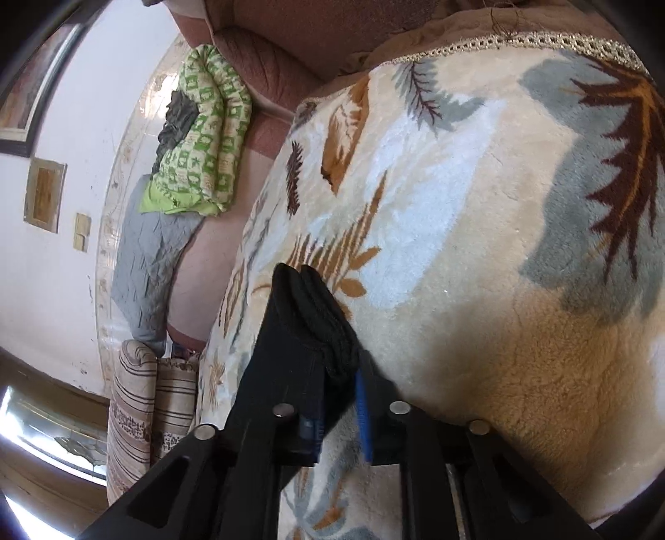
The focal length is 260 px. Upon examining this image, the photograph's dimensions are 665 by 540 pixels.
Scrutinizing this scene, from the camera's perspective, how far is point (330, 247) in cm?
18.9

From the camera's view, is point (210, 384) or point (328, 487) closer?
point (328, 487)

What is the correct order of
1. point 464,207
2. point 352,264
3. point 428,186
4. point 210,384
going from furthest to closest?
point 210,384
point 352,264
point 428,186
point 464,207

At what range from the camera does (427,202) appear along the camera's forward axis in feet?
0.366

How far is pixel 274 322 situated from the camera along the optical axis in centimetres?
15.8

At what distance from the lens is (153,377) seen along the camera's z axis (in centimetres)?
55.7

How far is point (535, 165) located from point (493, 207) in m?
0.025

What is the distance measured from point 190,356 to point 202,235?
0.461 meters

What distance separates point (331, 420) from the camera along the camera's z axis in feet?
0.397

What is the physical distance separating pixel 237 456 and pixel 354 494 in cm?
7.5

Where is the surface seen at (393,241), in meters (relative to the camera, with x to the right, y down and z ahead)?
(0.030, -0.027, 0.126)

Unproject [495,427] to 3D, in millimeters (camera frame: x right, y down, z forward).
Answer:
(51, 42, 61)

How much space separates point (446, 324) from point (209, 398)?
1.728 feet

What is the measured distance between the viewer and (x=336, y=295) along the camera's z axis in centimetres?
16.0

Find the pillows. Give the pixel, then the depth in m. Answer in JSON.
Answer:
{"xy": [146, 399], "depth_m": 0.518}

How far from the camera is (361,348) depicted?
123 millimetres

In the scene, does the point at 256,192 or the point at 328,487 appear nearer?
the point at 328,487

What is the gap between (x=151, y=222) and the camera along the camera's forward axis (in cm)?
58.2

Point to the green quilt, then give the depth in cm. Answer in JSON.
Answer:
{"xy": [204, 137], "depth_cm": 44.4}
